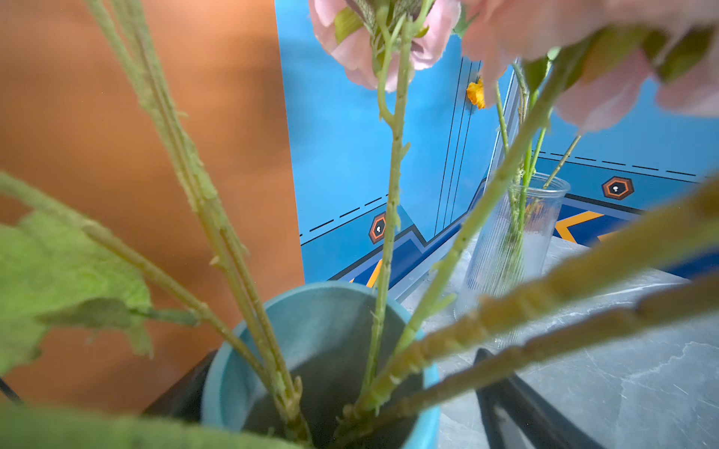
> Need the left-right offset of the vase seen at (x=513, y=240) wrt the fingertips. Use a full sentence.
The side-to-side move that centers the gripper on the vase seen at (x=513, y=240) is 18.8 centimeters right.
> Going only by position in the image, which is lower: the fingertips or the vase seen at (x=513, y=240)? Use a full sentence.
In the image, the fingertips appear lower than the vase seen at (x=513, y=240).
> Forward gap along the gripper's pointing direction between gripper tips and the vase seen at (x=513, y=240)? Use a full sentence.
The vase seen at (x=513, y=240) lies ahead of the gripper tips, along the gripper axis, by 18.2 centimeters.
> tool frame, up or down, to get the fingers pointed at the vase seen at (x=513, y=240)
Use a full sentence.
To aim directly at the vase seen at (x=513, y=240), the end effector must shift, in its own frame, down.
